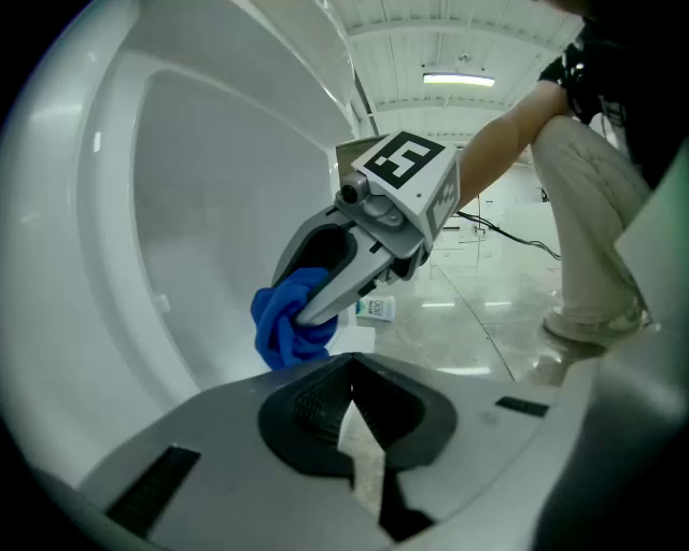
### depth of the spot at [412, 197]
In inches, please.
~3.9 inches

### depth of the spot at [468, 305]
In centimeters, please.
~41.5 centimeters

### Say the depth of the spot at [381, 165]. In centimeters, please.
~12.0 centimeters

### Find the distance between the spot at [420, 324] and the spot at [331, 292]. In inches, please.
~13.5 inches

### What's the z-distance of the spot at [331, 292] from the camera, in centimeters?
~12.5 centimeters

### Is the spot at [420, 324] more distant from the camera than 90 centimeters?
no

